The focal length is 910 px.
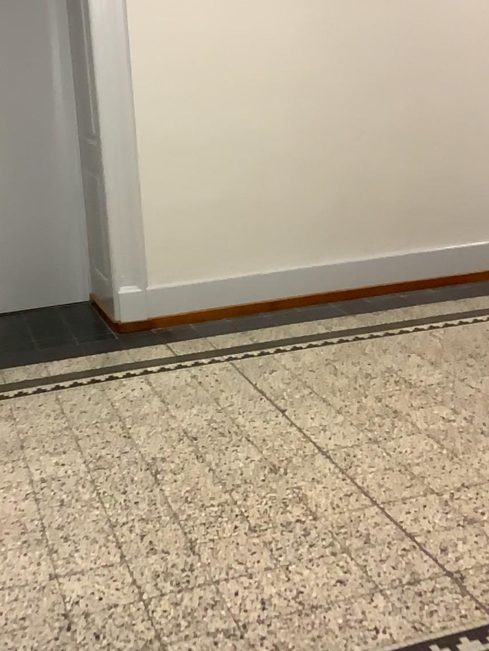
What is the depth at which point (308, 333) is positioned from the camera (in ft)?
15.2

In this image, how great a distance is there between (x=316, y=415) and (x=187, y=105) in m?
1.84

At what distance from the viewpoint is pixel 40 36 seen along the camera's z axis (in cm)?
478

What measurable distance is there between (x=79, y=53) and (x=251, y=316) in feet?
5.54

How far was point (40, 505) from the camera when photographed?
9.97 ft

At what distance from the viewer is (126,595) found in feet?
8.37

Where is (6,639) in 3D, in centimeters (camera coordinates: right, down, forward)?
(-61, 79, 239)

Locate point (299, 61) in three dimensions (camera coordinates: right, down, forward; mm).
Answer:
(292, -1381, 4719)

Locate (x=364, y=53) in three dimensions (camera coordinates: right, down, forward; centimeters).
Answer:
(64, -145, 482)

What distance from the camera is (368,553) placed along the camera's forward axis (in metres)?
2.71

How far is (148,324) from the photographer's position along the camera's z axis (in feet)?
15.6

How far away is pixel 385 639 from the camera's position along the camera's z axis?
2.34 m

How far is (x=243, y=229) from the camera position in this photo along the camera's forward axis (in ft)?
16.0

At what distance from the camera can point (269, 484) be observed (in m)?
3.13
